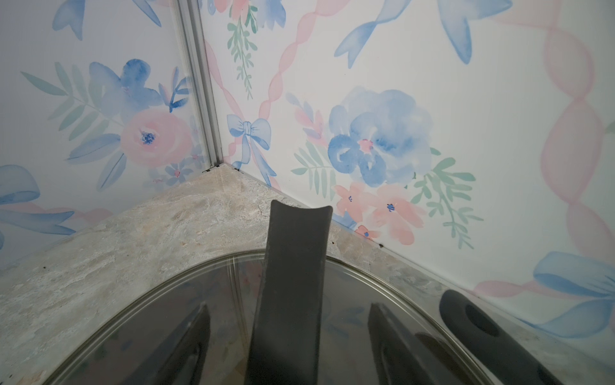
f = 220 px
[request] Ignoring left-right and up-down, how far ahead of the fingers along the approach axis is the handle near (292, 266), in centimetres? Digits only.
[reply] 2.6
